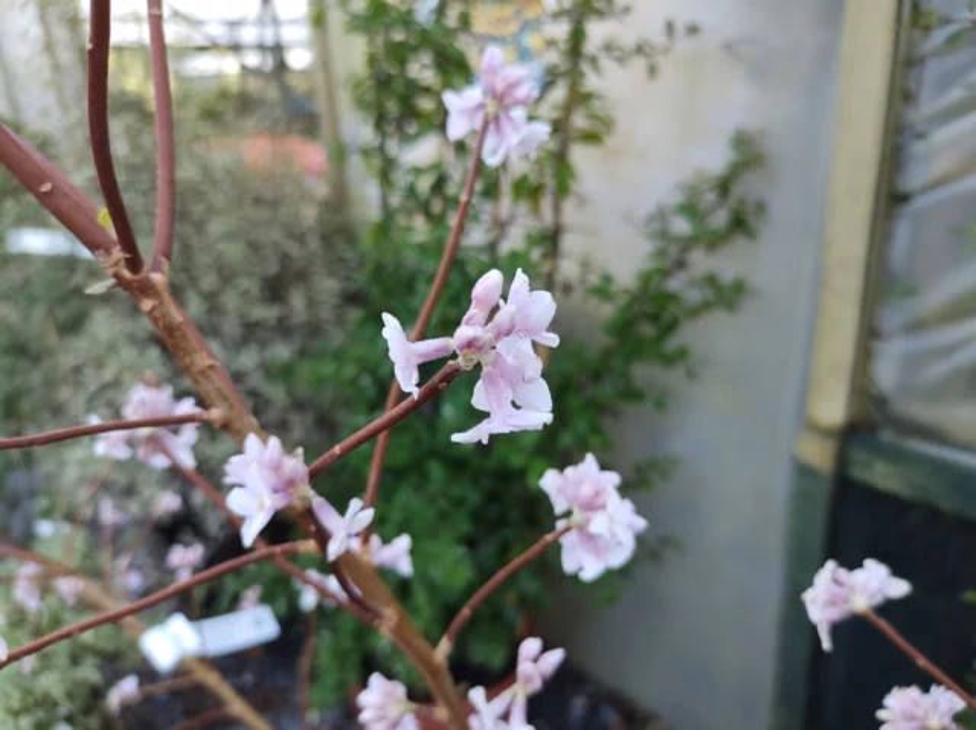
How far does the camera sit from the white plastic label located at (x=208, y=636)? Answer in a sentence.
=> From the look of it, the white plastic label located at (x=208, y=636) is 54.6 centimeters from the camera.
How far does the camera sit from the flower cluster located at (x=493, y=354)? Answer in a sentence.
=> From the look of it, the flower cluster located at (x=493, y=354) is 25.9 centimeters from the camera.
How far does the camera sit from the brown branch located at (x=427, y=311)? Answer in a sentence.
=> From the look of it, the brown branch located at (x=427, y=311) is 33.0 centimeters from the camera.
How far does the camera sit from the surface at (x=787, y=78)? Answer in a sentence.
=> From the look of it, the surface at (x=787, y=78) is 55.9 centimeters from the camera.
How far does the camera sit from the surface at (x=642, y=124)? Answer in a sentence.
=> From the look of it, the surface at (x=642, y=124) is 63.8 centimeters from the camera.
